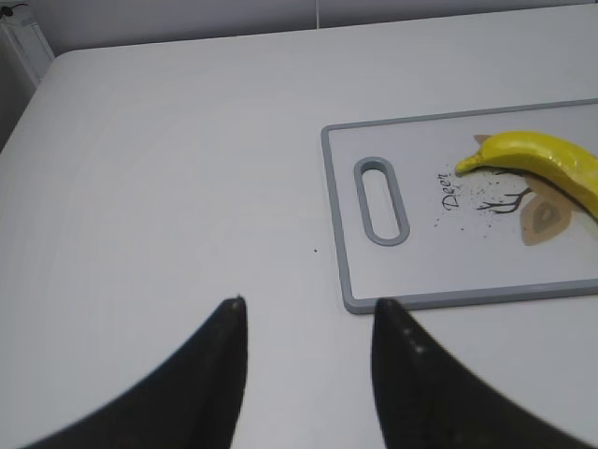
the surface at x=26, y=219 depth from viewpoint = 0.473 meters.
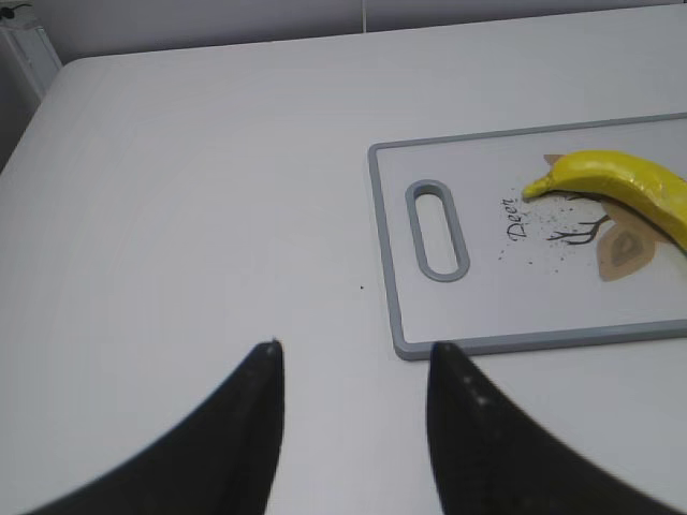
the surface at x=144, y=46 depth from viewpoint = 0.698 meters.
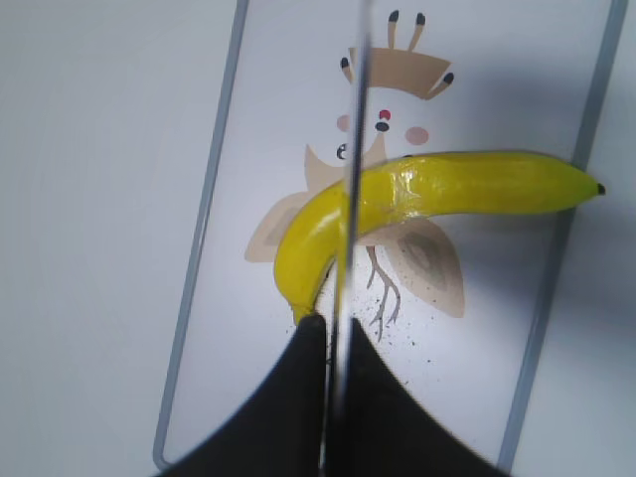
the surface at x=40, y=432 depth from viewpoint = 0.396 meters.
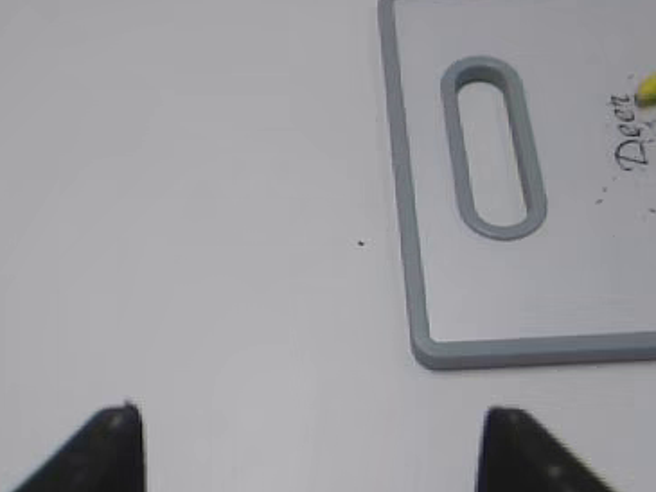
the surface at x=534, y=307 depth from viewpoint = 0.388 meters.
